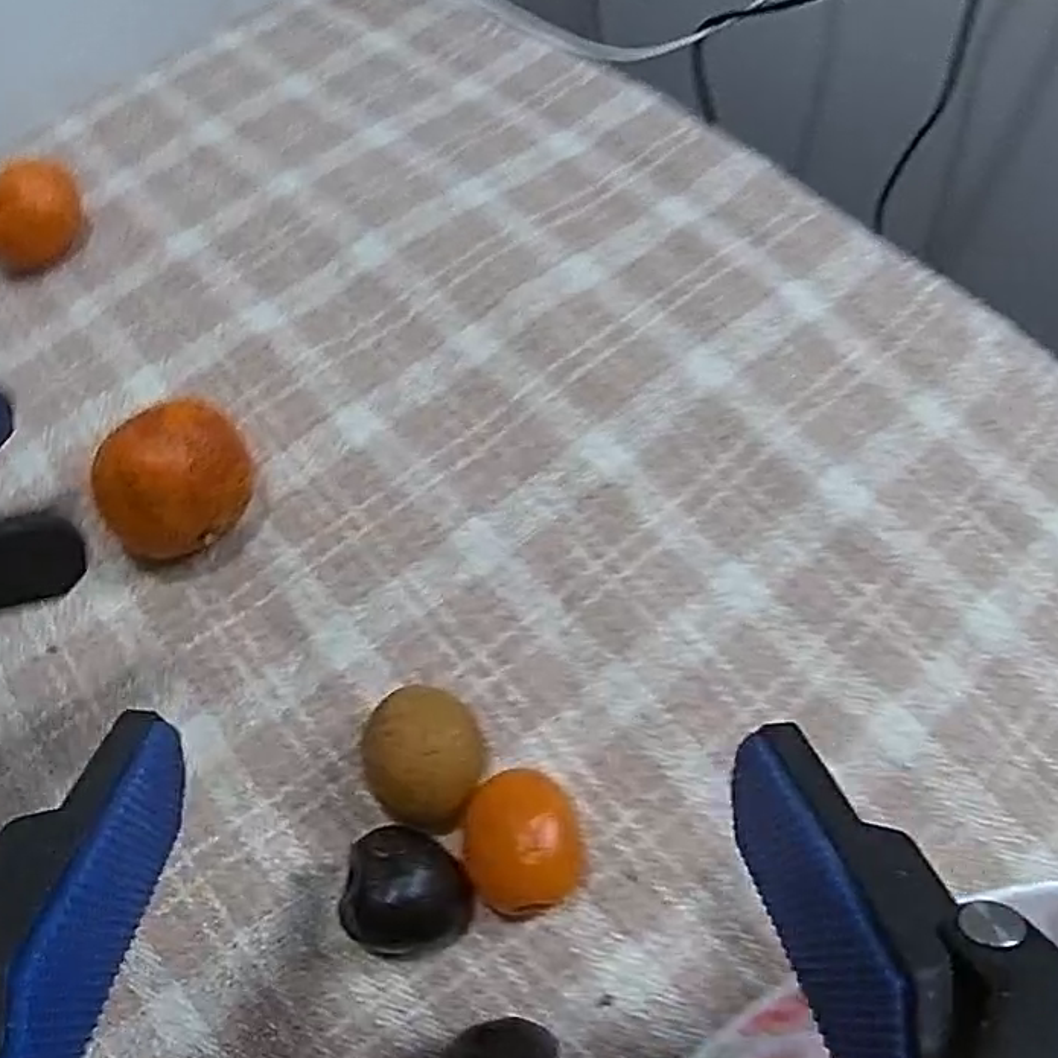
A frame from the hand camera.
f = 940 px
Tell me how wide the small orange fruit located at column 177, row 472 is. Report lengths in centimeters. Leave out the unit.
4
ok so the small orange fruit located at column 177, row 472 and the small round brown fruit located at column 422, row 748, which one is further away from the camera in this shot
small orange fruit
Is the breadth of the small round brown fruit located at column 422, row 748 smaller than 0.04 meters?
Yes
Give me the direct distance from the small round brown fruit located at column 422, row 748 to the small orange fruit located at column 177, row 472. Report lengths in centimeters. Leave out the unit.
8
